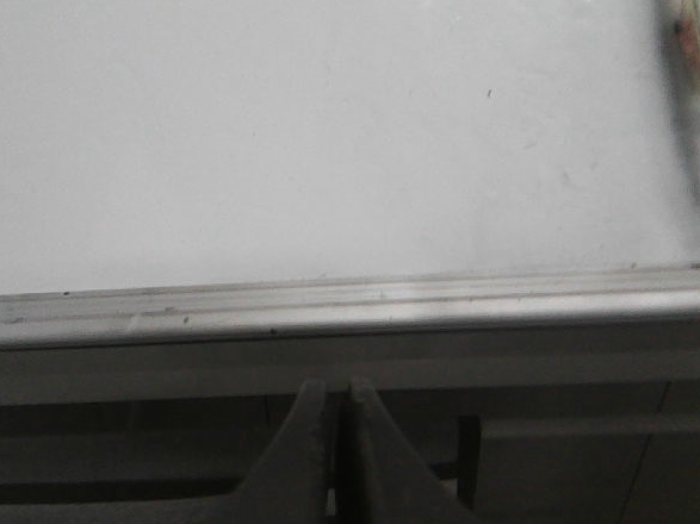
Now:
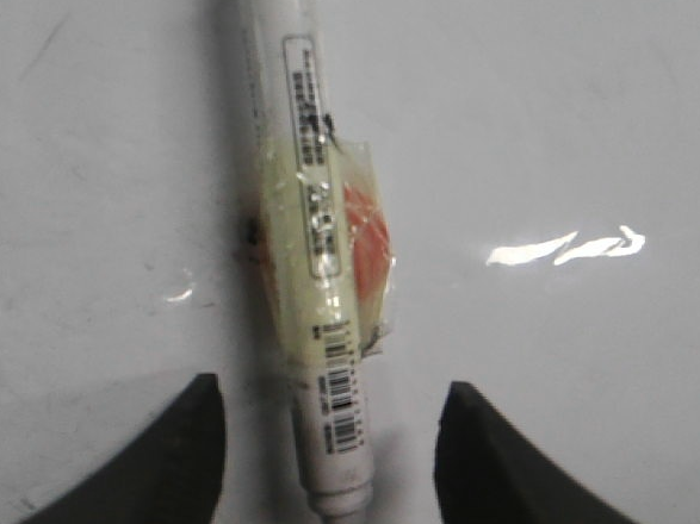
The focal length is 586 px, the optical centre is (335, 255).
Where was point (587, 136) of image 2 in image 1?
out of view
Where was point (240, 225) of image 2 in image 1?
[669, 30]
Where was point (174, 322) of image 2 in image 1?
[638, 81]
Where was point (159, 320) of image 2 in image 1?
[630, 80]
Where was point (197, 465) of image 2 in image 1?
on the gripper
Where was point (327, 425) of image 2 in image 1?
out of view
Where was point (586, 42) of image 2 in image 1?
out of view
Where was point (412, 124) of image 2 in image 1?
out of view
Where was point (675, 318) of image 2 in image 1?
out of view
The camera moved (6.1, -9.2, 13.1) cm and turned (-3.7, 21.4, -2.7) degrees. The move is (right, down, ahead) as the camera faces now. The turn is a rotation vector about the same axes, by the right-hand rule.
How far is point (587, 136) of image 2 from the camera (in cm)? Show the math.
Same point in image 1: out of view, so can't triangulate
Estimated depth ≈ 15.3 cm
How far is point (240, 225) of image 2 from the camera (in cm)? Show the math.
Same point in image 1: (669, 30)
Lens distortion: small
With the camera's turn undone = (669, 30) rotated by (3.7, -21.4, 2.7) degrees = (434, 27)
Shift in y = 27 - 225 = -198 px
Pixels from centre = 27 - 255 = -228 px
Depth = (focal length * move down - pixels from centre * move ahead) / shift = (586 * (-9.2) - (-228) * 13.1) / (-198) = (-5391.2 - (-2986.8)) / (-198) = -2404.4 / (-198) = 12.1 cm
